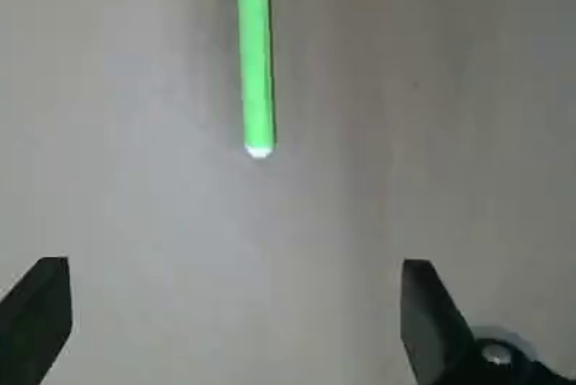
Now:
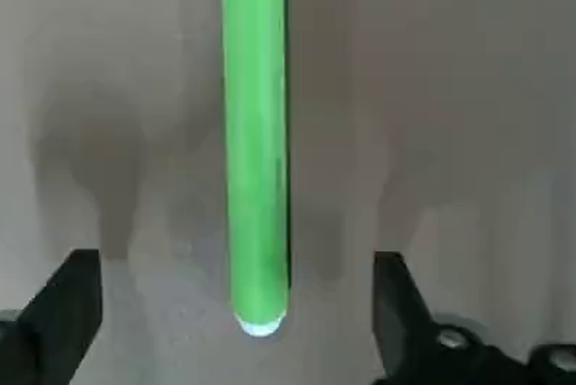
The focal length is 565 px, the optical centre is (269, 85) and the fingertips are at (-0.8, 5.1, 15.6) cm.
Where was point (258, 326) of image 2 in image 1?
[259, 149]
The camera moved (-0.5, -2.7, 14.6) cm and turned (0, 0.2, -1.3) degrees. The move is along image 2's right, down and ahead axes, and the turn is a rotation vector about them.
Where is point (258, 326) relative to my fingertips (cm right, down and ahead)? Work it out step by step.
In image 1: (259, 149)
Lens distortion: small
Corrected for the turn = (259, 149) rotated by (0, -0.2, 1.3) degrees = (256, 149)
Parallax in y = 149 - 326 = -177 px
Pixels from centre = 149 - 85 = 64 px
Depth = (focal length · move down - pixels from centre · move ahead) / parallax = (565 · (-2.7) - 64 · 14.6) / (-177) = (-1525.5 - 934.4) / (-177) = -2459.9 / (-177) = 13.9 cm
Right of the camera = (x - centre x) · depth / focal length = (258 - 269) · 13.9 / 565 = -0.3 cm
Down from the camera = (y - centre y) · depth / focal length = (326 - 85) · 13.9 / 565 = 5.9 cm
From the fingertips = (right, down, depth) - fingertips = (-0.3, 5.9, 13.9) - (-0.8, 5.1, 15.6) = (0.5, 0.8, -1.7) cm
Between the fingers? yes
